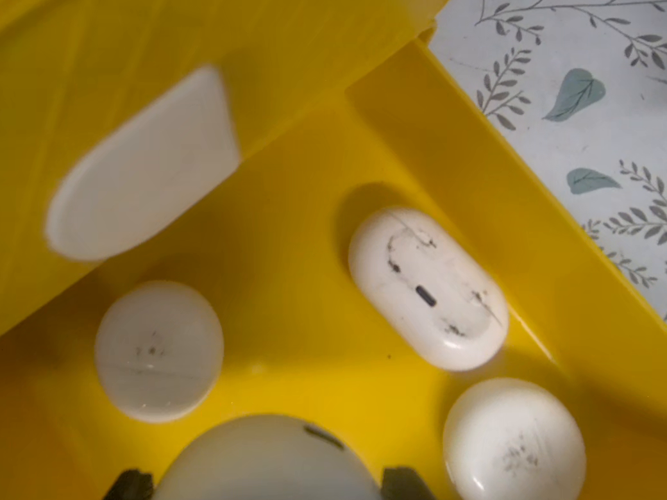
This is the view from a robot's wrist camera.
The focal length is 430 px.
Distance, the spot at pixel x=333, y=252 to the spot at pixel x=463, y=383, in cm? approx. 7.3cm
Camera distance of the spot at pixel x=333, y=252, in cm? approx. 18.8cm
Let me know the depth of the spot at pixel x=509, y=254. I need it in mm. approx. 179mm
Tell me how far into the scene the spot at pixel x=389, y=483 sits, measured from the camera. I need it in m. approx. 0.091m
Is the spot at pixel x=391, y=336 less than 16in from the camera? yes
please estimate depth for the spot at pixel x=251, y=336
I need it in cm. approx. 17.7cm
